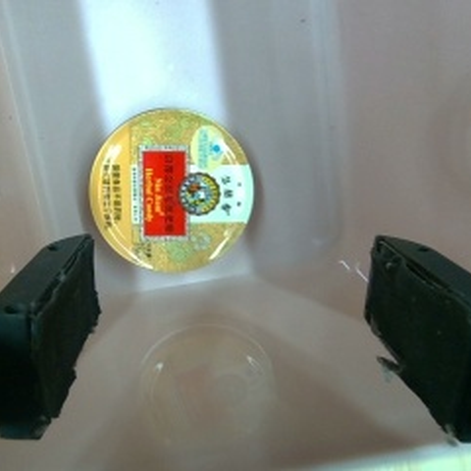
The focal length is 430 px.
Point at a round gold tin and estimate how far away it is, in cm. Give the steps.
Location: (171, 187)
Opposite edges: (113, 133), (227, 247)
Span in the image = √((227 − 113)² + (247 − 133)²) = 161 px
True span ≈ 6.7 cm
Depth = focal length × true span / span in the image = 430 × 6.7 / 161 = 17.9 cm
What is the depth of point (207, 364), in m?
0.23
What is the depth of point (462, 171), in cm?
21.1
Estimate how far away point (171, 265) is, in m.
0.18
